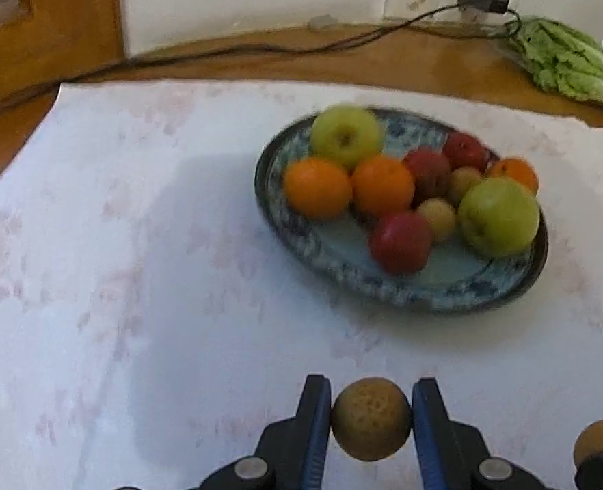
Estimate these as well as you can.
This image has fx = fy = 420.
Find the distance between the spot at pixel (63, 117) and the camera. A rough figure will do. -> 12 in
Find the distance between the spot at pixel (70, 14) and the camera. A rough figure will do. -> 12 in
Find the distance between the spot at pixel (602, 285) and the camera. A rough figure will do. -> 9 in
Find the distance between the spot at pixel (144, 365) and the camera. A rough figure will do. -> 7 in
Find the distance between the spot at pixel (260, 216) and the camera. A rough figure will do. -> 9 in
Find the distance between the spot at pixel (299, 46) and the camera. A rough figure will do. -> 17 in
